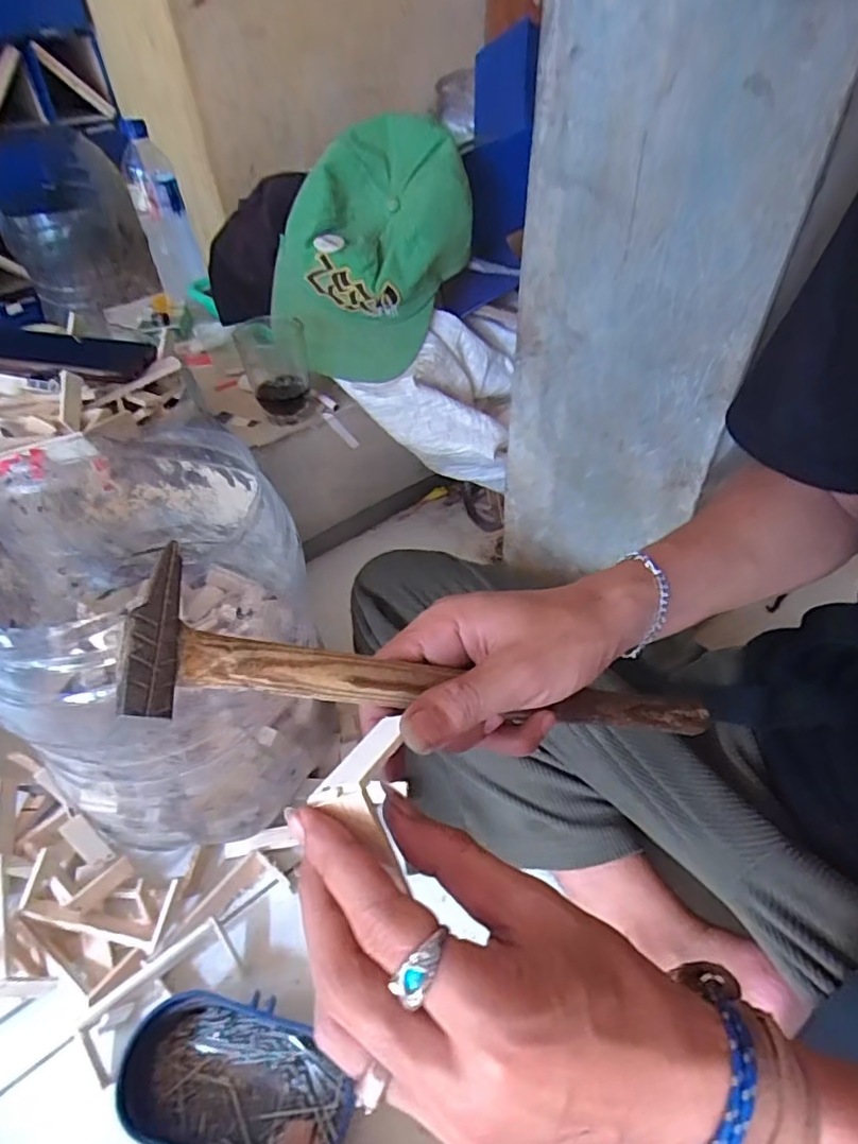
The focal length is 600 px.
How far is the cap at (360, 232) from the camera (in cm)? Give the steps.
Edge pixels: (434, 119), (310, 370)
True size across the line of sight ≈ 30.1 cm
Size in the image = √((434 − 310)² + (370 − 119)²) = 280 px
Distance = focal length × true size ÷ size in the image = 600 × 30.1 ÷ 280 = 64.5 cm
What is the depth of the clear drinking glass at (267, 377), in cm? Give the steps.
Edge pixels: (266, 317), (284, 424)
True size across the line of sight ≈ 12.0 cm
Size in the image = √((284 − 266)² + (424 − 317)²) = 109 px
Distance = focal length × true size ÷ size in the image = 600 × 12.0 ÷ 109 = 66.1 cm
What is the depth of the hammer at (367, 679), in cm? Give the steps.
Edge pixels: (116, 694), (707, 713)
True size across the line of sight ≈ 28.5 cm
Size in the image = √((707 − 116)² + (713 − 694)²) = 591 px
Distance = focal length × true size ÷ size in the image = 600 × 28.5 ÷ 591 = 28.9 cm
